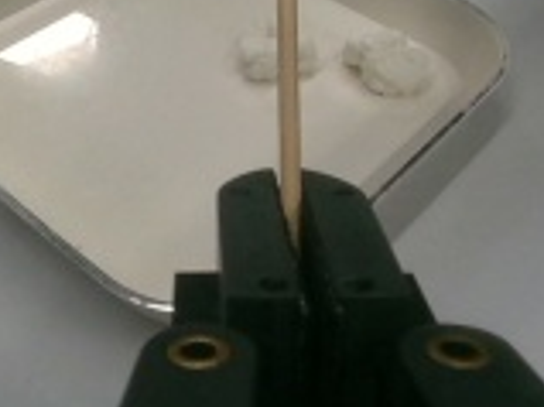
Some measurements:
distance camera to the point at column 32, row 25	24.2 centimeters
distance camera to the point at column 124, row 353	16.8 centimeters
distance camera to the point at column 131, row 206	19.5 centimeters
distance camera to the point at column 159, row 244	18.8 centimeters
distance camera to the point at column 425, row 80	23.6 centimeters
